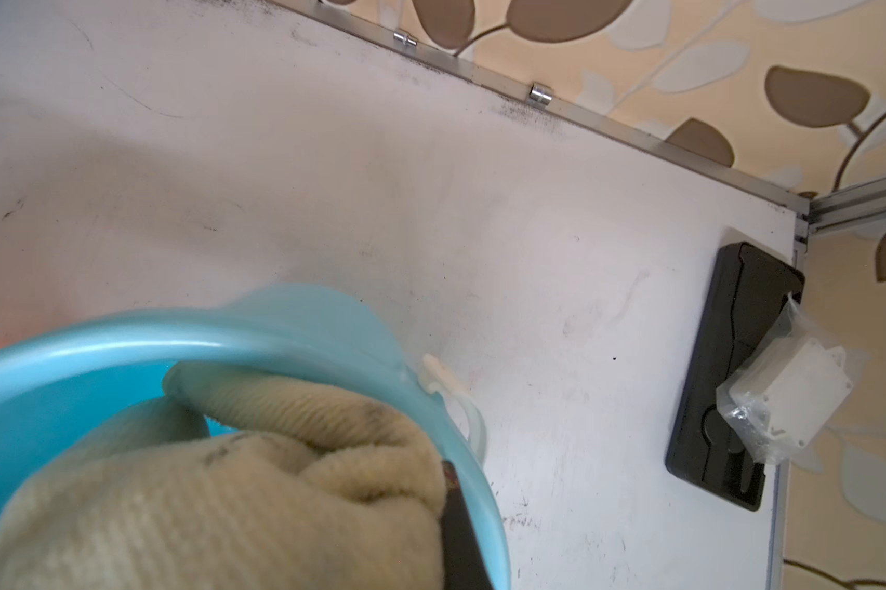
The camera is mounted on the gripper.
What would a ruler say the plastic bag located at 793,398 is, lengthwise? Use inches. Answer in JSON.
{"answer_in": 5.0}
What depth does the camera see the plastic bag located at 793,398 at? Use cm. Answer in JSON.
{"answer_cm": 32.4}
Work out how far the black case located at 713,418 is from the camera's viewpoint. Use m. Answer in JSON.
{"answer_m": 0.352}
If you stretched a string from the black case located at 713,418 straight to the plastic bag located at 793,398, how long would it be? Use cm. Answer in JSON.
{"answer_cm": 6.5}
